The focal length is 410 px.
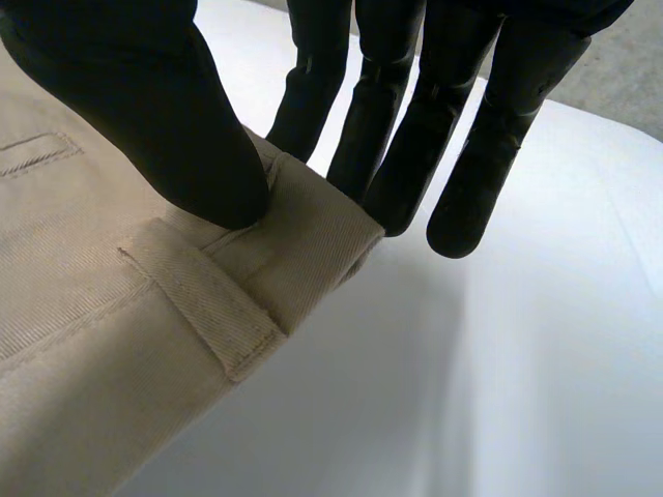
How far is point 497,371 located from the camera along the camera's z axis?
18.4 centimetres

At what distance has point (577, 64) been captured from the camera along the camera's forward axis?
50.0 centimetres

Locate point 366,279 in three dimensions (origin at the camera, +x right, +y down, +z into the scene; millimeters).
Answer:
(20, 17, 210)

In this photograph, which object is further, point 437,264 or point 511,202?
point 511,202

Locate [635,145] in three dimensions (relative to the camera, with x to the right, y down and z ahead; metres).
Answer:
(0.356, -0.115, 0.468)

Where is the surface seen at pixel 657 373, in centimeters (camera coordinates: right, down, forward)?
(16.7, 6.5, 20.5)

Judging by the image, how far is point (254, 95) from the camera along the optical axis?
1.205 ft

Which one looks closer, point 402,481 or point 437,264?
point 402,481

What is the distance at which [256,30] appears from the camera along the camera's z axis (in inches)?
19.07

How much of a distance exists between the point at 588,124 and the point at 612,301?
1.115 feet

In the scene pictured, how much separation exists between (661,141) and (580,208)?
323 mm

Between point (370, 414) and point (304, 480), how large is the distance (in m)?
0.035

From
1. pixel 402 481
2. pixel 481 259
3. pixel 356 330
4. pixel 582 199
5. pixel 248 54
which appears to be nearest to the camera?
pixel 402 481

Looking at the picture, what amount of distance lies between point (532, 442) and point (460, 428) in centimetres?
3.1

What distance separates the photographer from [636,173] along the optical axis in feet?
1.324

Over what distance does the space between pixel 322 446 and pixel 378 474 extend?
2.1 cm

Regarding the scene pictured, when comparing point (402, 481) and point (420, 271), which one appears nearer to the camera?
point (402, 481)

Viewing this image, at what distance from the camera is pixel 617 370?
20.1cm

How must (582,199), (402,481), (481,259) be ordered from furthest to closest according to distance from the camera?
(582,199) → (481,259) → (402,481)

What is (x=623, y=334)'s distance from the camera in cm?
22.0

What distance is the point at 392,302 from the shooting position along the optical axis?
20.1 cm

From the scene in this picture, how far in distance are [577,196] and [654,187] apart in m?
0.115

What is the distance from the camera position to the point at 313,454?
14.1 cm
